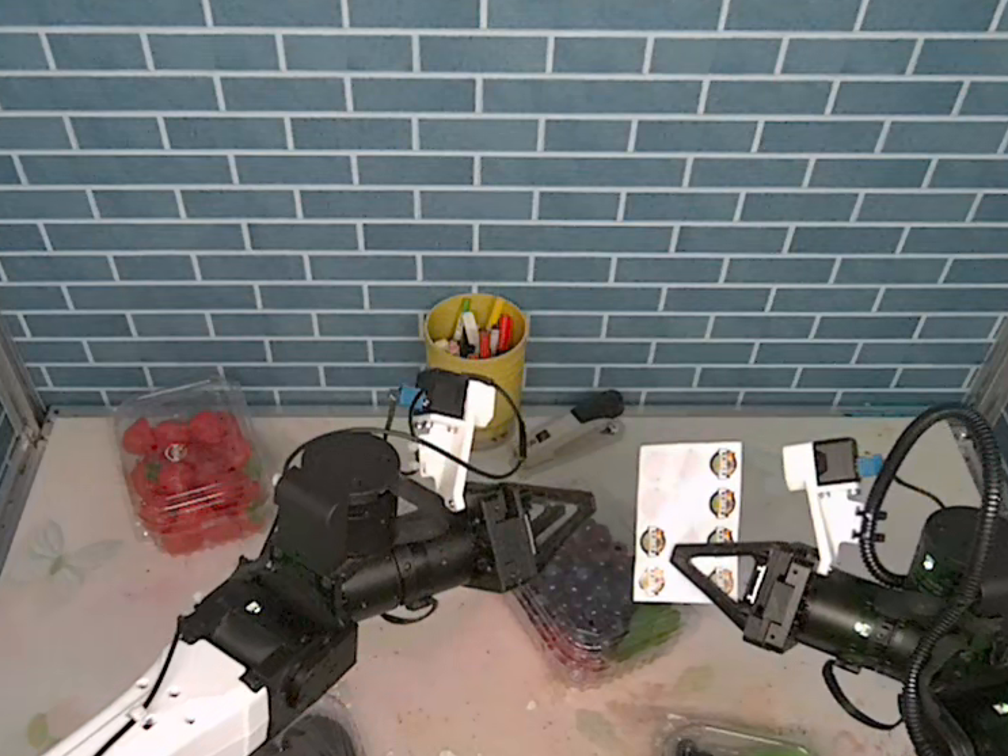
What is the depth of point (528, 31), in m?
0.910
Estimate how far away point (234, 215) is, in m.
1.062
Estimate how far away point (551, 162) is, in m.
1.010
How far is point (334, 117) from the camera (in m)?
0.975
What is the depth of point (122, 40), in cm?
91.9
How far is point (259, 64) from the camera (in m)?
0.937
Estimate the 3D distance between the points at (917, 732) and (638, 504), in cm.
24.8
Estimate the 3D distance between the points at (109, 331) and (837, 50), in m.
0.838
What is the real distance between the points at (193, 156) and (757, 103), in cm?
56.2
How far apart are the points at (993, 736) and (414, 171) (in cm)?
74.8
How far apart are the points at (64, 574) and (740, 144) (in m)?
0.838
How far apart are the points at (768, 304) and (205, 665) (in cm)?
85.2
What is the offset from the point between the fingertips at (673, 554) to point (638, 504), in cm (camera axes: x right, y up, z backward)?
-2.4, 3.7, -1.3
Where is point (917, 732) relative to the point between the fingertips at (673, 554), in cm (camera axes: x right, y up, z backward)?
11.5, -9.7, 14.3
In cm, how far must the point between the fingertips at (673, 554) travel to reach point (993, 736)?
24.2
